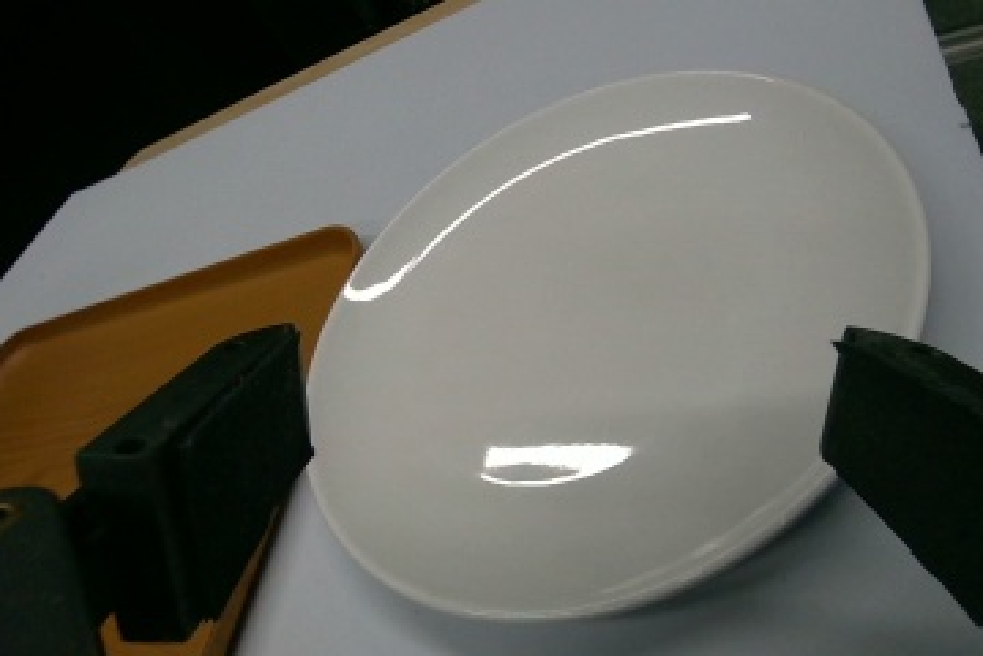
nearest to cam (the tray at pixel (80, 364)|the plate at pixel (599, 302)) - the plate
the plate at pixel (599, 302) physical width - 0.187 m
